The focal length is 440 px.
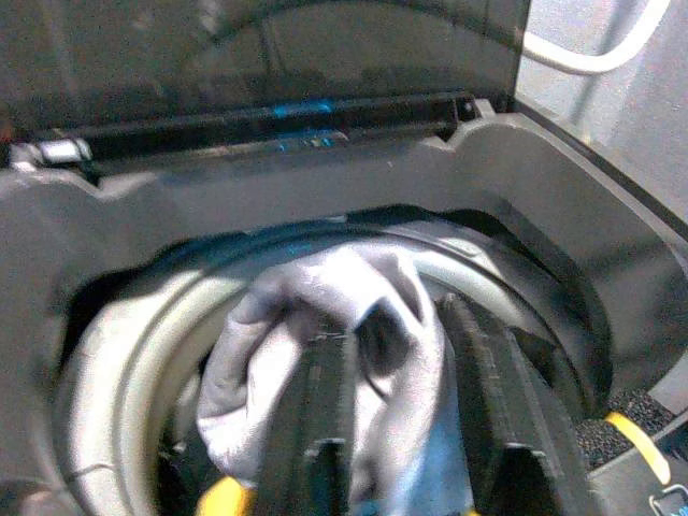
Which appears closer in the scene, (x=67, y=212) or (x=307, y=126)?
(x=67, y=212)

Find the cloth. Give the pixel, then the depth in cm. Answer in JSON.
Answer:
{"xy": [320, 307], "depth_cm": 10.5}

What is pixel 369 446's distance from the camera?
98mm

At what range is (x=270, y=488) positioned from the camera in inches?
2.57

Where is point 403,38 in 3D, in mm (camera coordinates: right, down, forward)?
(45, -175, 349)

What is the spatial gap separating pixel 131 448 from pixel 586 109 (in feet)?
2.462

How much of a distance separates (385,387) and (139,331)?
0.991ft

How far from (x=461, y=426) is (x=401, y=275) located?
35 millimetres

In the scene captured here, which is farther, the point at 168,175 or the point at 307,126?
the point at 307,126

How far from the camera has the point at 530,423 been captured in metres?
0.070

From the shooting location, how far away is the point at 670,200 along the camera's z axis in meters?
0.284

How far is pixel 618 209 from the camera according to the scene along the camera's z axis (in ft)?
0.987

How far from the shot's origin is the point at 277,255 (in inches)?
16.13

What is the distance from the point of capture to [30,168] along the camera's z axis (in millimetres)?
266

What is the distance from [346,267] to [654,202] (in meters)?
0.279

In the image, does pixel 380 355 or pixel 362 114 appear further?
pixel 362 114

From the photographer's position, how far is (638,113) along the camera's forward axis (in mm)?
699

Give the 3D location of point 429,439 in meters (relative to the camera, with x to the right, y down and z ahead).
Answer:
(0.018, 0.041, 0.097)
